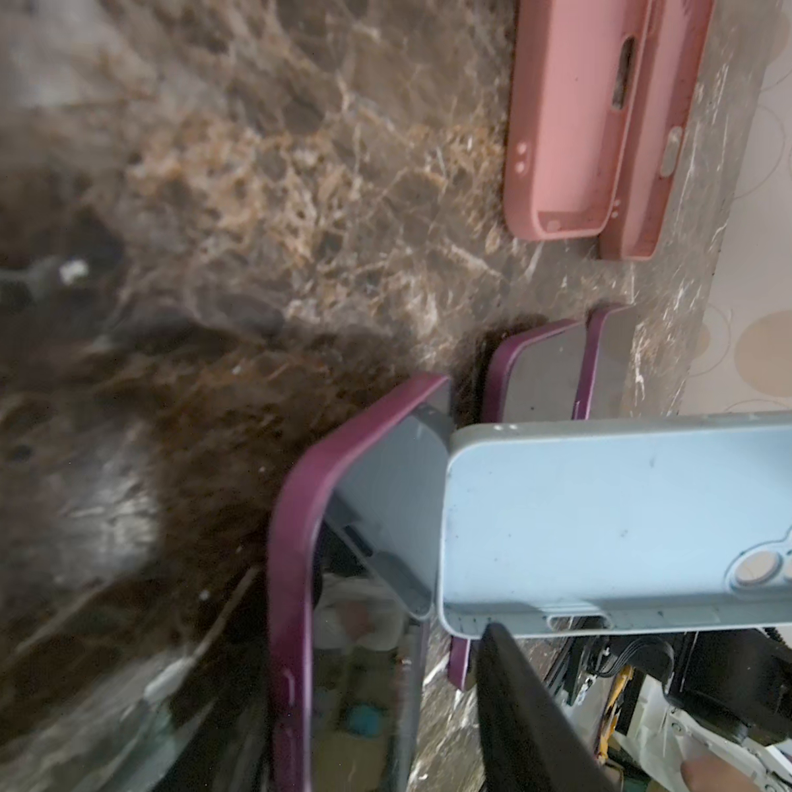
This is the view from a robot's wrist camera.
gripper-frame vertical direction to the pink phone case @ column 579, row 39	up
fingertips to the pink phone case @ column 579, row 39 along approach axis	4.4 inches
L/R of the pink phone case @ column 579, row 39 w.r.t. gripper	right
